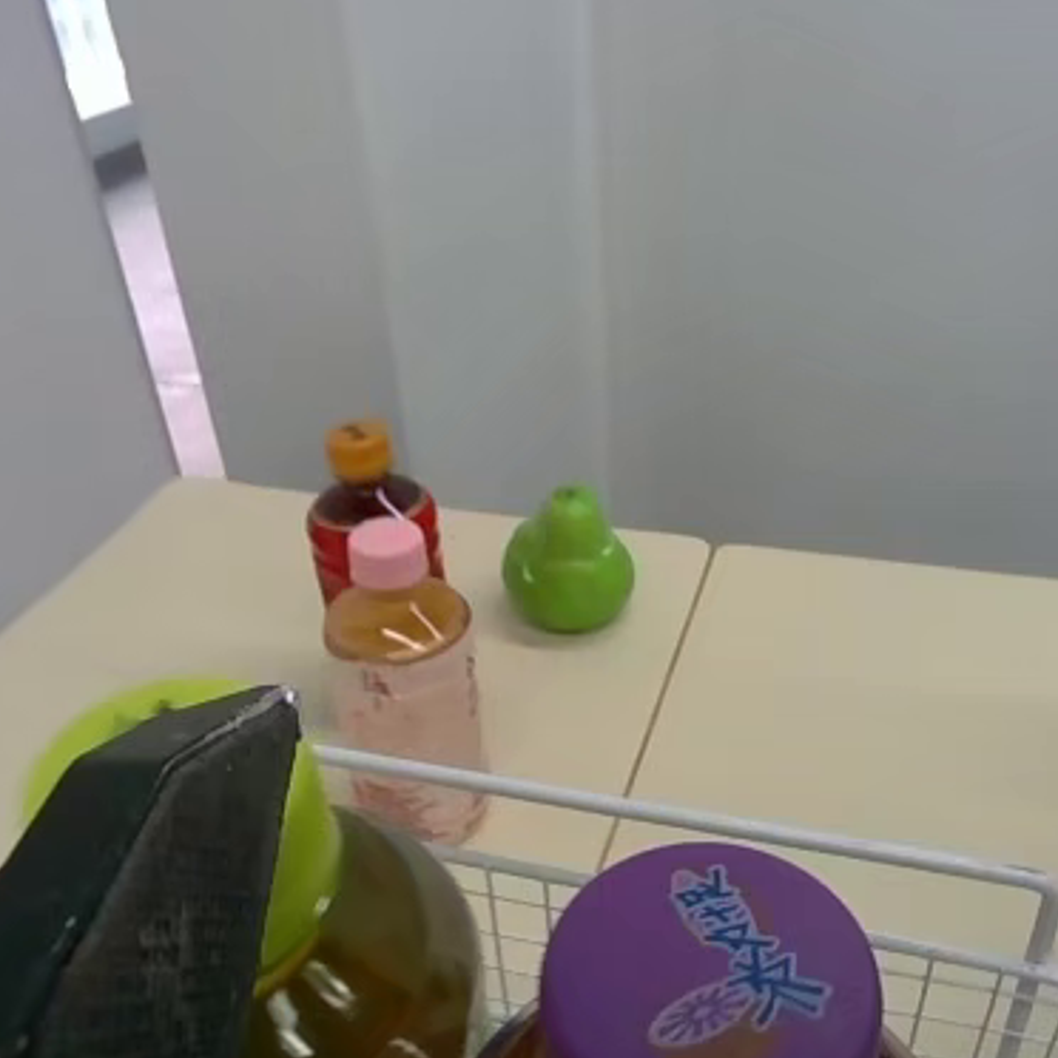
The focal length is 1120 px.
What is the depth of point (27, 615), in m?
0.658
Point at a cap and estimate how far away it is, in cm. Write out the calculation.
Position in the image: (709, 979)
Endpoints: (541, 1042), (880, 1042)
Size in pixels = 880 - 541 = 339 px
Real size ≈ 2.7 cm
Depth = focal length · real size / size in pixels = 1120 · 2.7 / 339 = 8.9 cm
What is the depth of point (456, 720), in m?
0.468
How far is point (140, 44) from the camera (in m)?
0.739
